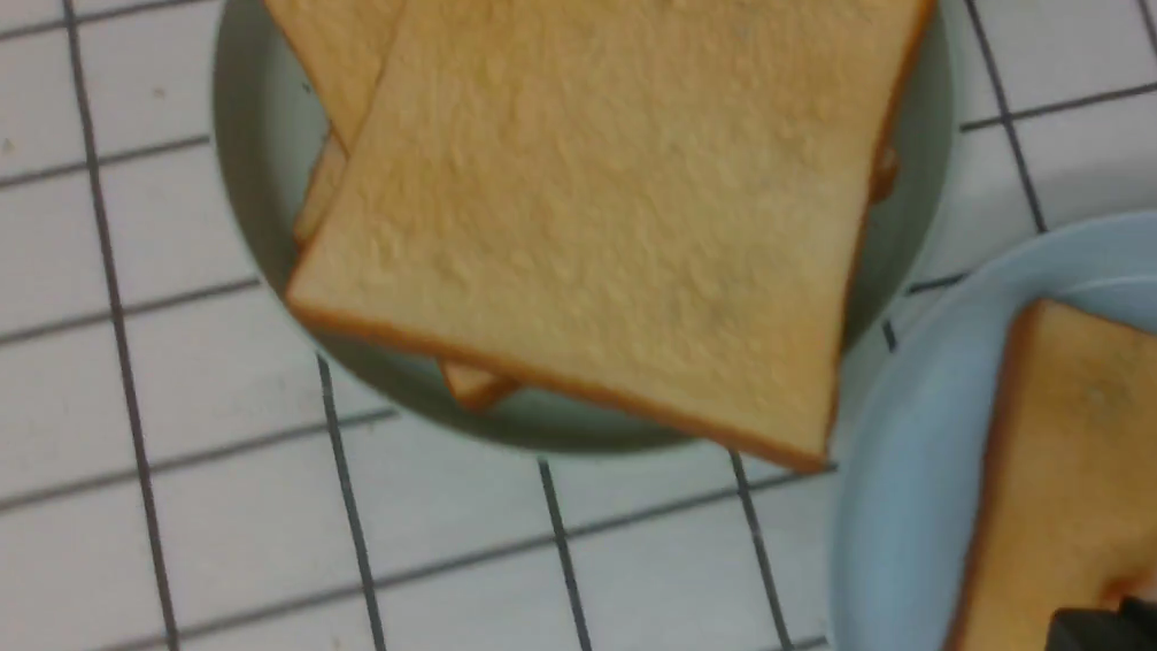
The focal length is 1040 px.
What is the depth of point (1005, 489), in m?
0.259
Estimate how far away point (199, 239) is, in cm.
28.3
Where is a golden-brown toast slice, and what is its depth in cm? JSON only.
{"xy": [591, 231], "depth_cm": 23.6}
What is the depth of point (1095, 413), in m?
0.264
